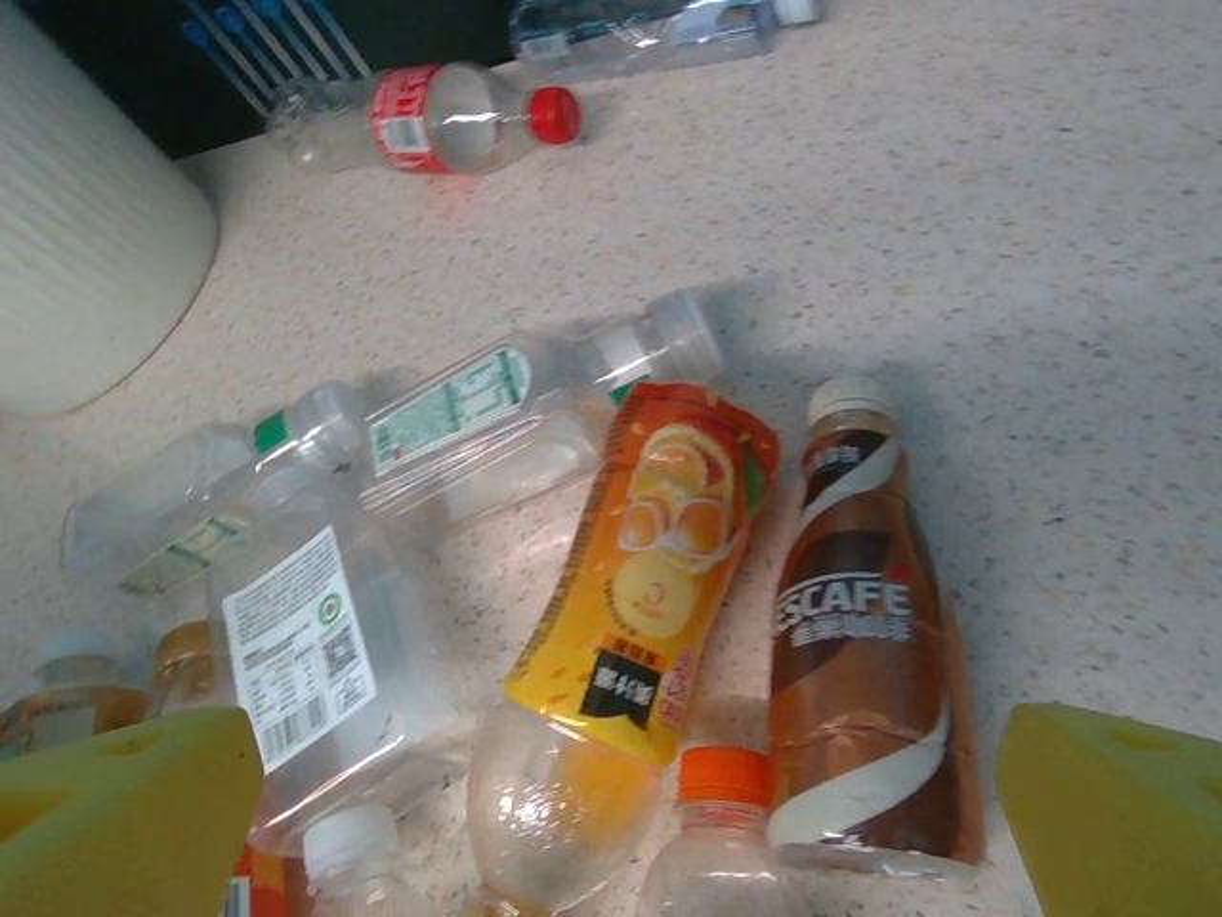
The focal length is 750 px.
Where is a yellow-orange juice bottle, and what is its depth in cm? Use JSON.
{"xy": [659, 575], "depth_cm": 24.4}
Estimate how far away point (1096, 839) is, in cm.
7.6
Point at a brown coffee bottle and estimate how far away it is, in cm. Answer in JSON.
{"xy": [860, 652], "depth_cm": 20.6}
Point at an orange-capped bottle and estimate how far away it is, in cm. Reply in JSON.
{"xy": [724, 841], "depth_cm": 22.8}
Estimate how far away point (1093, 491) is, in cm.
25.6
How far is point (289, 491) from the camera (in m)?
0.347
